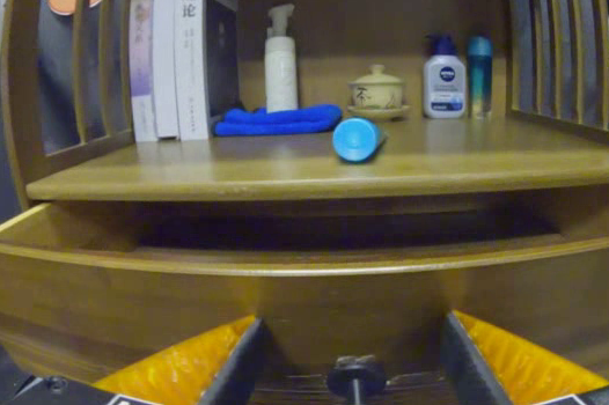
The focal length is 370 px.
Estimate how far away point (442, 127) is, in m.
0.43
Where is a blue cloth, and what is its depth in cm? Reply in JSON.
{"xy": [303, 120], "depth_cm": 41.7}
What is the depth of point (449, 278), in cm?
13.0
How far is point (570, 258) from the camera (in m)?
0.13
